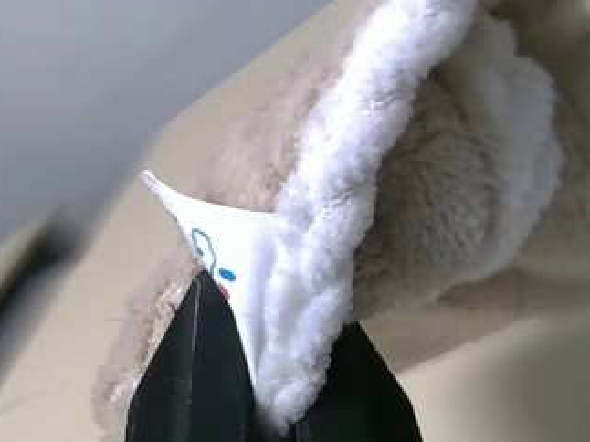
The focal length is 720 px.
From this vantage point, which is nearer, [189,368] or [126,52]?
[189,368]

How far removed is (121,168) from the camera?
1.562 meters

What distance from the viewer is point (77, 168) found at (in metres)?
1.592

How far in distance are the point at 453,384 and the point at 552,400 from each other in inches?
1.90

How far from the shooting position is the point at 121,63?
4.476 ft

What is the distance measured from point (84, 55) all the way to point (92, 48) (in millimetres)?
29

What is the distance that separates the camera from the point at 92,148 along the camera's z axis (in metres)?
1.541

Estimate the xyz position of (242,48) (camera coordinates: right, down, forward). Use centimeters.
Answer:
(-9.8, -31.1, 128.4)

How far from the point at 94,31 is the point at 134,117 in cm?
20.1

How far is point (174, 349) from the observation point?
10.0 centimetres

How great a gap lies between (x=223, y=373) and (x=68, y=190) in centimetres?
164.6

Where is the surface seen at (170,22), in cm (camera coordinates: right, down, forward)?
(-22.6, -36.1, 127.8)

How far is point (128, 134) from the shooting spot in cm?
148.8

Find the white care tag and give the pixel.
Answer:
(210, 238)

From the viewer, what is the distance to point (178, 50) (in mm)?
1316

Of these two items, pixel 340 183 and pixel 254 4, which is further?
pixel 254 4

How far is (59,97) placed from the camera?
1.461 meters
